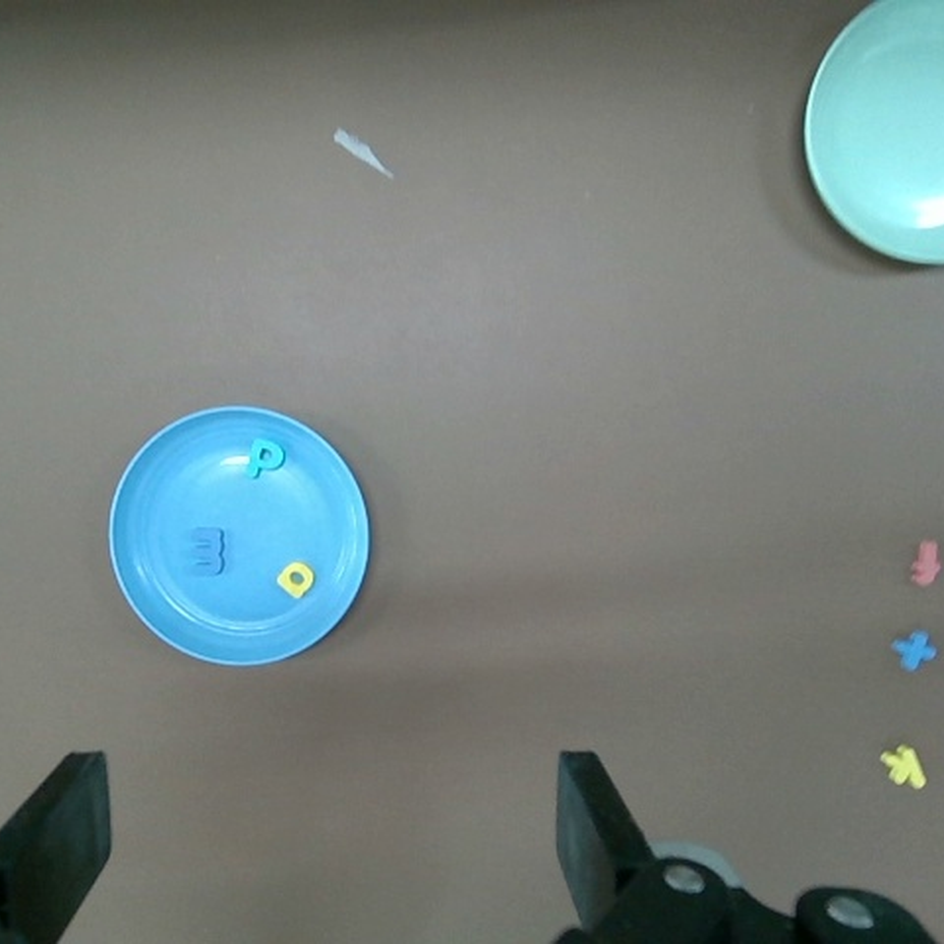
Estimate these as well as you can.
the blue plate @ x=240, y=522 - width (cm) = 19.6
